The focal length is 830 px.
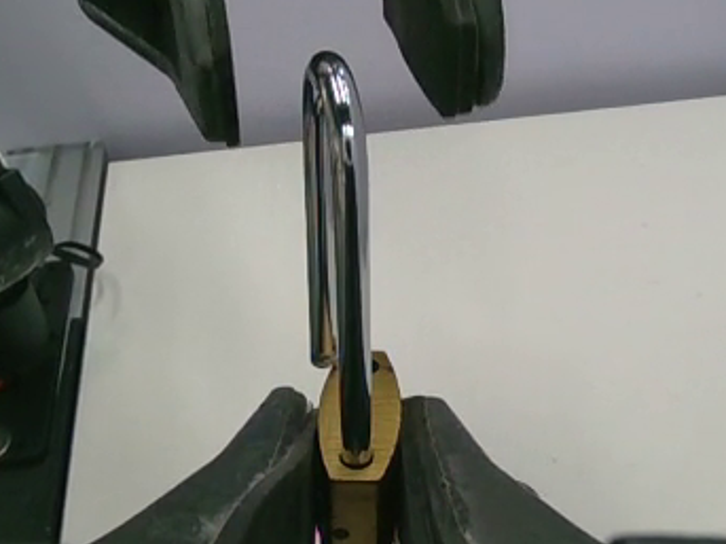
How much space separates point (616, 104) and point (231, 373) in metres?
0.531

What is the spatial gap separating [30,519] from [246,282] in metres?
0.241

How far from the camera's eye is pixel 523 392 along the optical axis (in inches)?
21.88

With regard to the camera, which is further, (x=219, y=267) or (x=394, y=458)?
(x=219, y=267)

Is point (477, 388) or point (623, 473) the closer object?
point (623, 473)

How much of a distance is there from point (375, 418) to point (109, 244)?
616 mm

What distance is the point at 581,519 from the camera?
0.478 meters

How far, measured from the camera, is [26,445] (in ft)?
1.719

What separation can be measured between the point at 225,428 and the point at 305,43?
40.3 cm

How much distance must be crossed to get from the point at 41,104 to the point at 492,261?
1.482 feet

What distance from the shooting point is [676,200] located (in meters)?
0.720

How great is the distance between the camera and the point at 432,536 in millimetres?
84

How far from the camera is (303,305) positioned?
0.631 m

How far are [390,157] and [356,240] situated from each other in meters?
0.680

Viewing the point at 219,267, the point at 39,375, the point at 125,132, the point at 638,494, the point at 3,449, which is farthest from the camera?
the point at 125,132

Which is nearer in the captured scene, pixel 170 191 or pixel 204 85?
pixel 204 85

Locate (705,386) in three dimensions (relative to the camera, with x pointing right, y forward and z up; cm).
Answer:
(23.1, 55.3, -7.7)

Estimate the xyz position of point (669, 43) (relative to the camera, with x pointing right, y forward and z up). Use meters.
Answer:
(0.312, 0.846, 0.232)

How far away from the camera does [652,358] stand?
1.890 feet

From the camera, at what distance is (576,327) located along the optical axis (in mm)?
602

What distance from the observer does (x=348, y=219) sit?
0.379ft

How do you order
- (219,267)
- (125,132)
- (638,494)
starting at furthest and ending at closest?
(125,132)
(219,267)
(638,494)

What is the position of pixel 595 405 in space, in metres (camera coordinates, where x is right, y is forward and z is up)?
(0.154, 0.545, -0.089)
